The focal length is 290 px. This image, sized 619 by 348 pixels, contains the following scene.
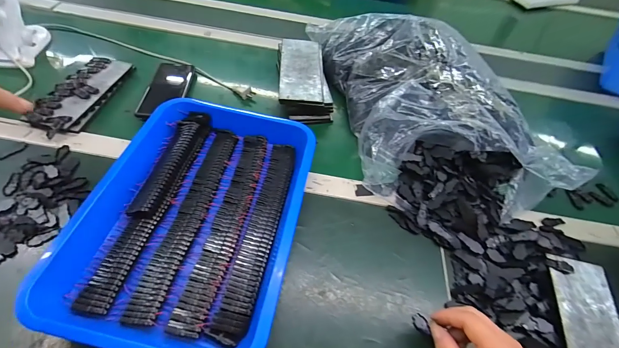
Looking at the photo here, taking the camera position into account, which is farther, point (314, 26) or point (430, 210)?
point (314, 26)

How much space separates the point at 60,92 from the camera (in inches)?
19.73

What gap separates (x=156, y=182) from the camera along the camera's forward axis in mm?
401

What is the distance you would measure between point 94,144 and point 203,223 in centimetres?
25.4

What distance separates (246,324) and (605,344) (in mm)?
426

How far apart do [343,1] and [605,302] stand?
54.71 inches

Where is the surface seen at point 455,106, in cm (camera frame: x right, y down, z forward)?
(23.4, -10.9, 47.9)

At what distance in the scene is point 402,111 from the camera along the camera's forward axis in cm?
48.8

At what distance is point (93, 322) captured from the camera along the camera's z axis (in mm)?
307

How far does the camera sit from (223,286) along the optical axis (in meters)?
0.346

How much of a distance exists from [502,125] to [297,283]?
0.435 metres

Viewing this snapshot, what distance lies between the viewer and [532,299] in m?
0.382

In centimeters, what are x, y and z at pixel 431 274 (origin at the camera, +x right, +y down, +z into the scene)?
(16.8, 14.0, 40.8)

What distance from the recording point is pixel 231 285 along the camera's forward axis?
0.348m

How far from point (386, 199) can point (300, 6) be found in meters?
1.307

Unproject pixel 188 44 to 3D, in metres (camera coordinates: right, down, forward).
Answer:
(-0.290, -0.309, 0.692)

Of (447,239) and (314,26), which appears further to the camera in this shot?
(314,26)

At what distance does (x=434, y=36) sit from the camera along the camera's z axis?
23.24 inches

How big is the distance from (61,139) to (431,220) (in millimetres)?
601

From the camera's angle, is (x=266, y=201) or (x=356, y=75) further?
(x=356, y=75)

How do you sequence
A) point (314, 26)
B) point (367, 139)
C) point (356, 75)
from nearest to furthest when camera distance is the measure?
point (367, 139) < point (356, 75) < point (314, 26)

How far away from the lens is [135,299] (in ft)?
1.085

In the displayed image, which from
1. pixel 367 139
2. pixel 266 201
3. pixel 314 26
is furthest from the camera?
pixel 314 26
